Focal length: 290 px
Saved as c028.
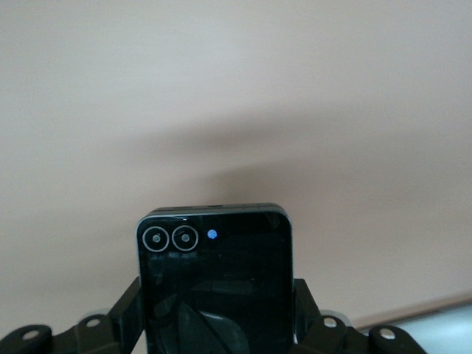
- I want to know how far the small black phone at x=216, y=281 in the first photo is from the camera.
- About 5.9 in.
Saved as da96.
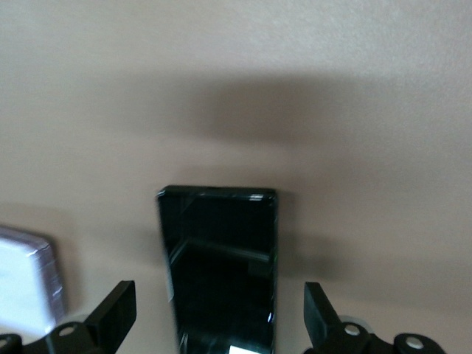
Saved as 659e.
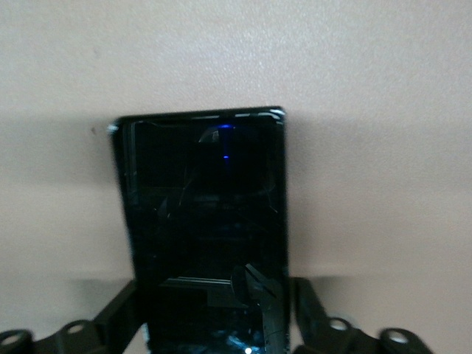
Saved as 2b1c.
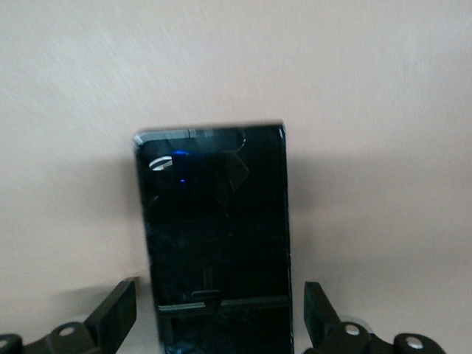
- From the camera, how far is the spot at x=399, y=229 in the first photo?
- About 13.6 in.
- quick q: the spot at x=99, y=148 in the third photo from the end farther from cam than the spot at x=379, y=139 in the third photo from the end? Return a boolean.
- True
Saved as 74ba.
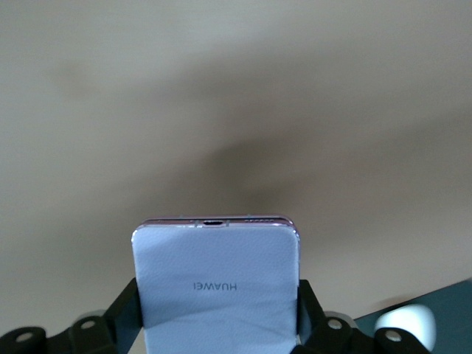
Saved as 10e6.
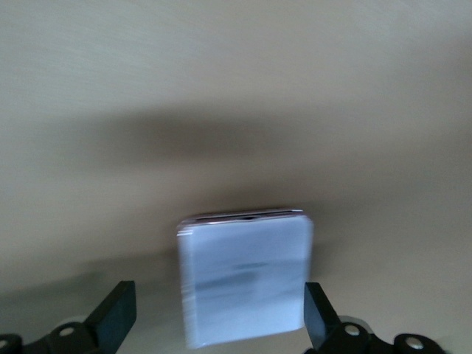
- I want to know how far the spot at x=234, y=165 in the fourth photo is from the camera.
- About 5.6 in.
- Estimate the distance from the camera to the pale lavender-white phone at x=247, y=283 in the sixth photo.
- About 6.5 in.
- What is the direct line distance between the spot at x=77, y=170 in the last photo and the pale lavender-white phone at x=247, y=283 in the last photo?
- About 4.4 in.
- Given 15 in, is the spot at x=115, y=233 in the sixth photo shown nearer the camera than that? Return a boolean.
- True
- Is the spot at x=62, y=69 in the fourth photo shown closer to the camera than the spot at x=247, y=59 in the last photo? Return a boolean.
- True
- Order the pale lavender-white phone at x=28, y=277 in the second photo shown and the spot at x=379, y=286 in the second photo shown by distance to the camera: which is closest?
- The spot at x=379, y=286 in the second photo shown.
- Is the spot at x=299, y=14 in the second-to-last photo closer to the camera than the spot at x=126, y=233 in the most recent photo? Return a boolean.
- False
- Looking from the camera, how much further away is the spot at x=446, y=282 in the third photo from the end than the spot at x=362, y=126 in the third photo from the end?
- About 1.2 in.
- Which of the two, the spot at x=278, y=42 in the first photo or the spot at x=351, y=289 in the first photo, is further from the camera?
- The spot at x=351, y=289 in the first photo.
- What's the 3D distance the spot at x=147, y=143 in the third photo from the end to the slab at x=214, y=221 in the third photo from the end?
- About 2.0 in.
